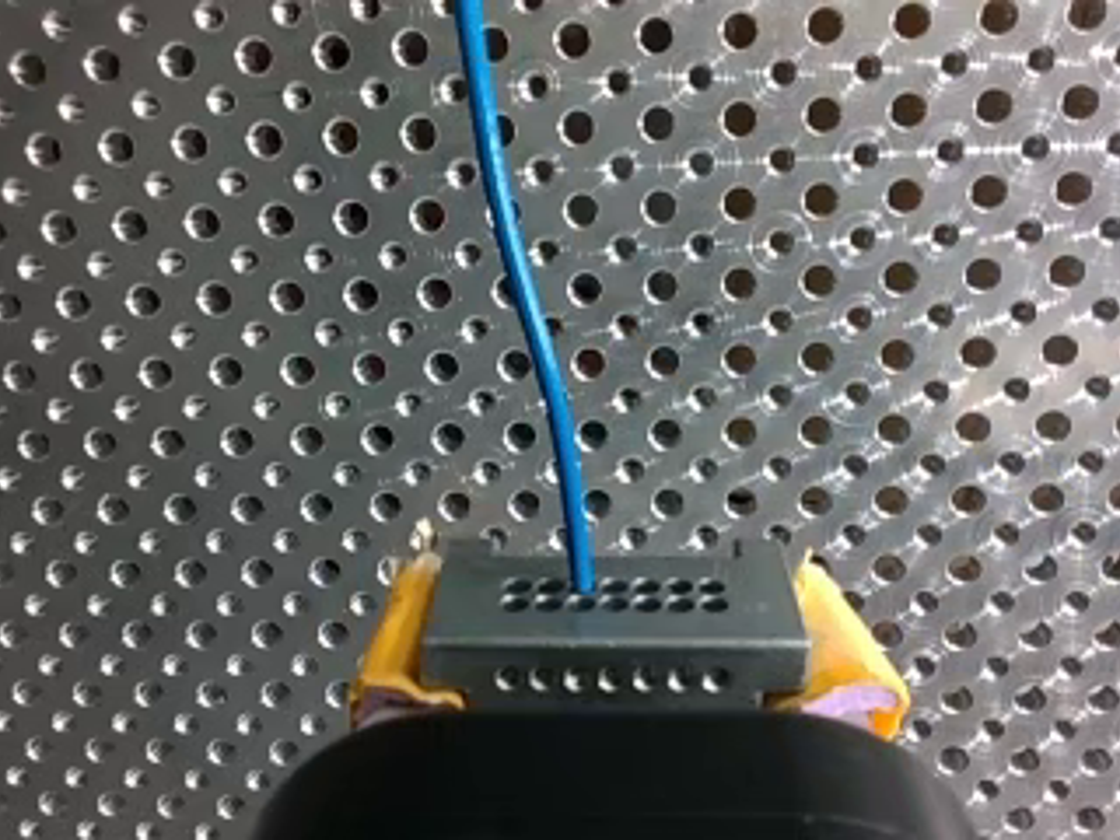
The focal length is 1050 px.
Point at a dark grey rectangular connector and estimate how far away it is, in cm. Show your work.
Position in the image: (684, 635)
Endpoints: (428, 626), (803, 626)
Apparent span = 803 - 428 = 375 px
Real span ≈ 4.0 cm
Depth = focal length · real span / apparent span = 1050 · 4.0 / 375 = 11.2 cm
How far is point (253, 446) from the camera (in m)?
0.296
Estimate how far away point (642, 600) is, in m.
0.117
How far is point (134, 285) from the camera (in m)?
0.286
